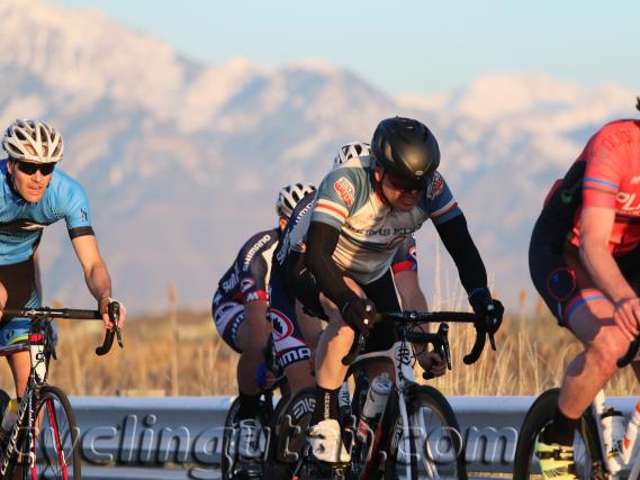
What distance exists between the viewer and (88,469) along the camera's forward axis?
2245 cm

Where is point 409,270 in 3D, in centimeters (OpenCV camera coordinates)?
(48, 16, 1655)

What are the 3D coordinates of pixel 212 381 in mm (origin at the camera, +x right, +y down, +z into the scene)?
(-999, 1312, 28715)

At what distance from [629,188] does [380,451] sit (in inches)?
91.1

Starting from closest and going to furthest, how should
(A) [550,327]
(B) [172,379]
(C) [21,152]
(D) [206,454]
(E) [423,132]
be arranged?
(E) [423,132], (C) [21,152], (D) [206,454], (B) [172,379], (A) [550,327]

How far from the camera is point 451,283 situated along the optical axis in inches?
960

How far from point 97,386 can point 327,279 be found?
69.8 ft

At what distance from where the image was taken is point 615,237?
42.7ft

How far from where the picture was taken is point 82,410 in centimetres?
2246

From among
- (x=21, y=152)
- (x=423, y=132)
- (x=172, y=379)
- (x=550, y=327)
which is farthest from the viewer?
(x=550, y=327)

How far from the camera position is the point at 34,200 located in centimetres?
1715

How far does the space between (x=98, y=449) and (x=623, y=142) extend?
1066cm

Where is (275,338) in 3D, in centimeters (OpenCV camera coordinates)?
(-25, 55, 1725)

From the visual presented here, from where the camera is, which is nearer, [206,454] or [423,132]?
[423,132]

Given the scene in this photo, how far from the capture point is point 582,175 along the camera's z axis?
12.8 metres

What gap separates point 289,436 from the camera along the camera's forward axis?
53.2 feet

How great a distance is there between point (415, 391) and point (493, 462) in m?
3.52

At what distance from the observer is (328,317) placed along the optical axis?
15.5 m

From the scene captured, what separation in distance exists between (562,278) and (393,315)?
1336mm

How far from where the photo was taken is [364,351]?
15.2 meters

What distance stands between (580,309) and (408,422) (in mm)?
1322

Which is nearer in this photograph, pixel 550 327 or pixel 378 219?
pixel 378 219

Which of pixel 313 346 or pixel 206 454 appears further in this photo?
pixel 206 454
